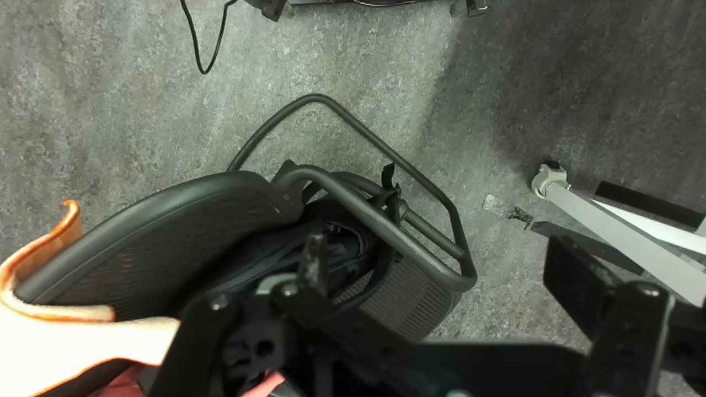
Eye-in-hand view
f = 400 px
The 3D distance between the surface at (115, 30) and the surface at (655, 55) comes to 157.2 cm.
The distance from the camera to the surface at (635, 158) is 126.7 cm.
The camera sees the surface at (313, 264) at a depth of 13.1 cm.
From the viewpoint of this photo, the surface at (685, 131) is 123.9 cm away.
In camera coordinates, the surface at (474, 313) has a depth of 142.6 cm.
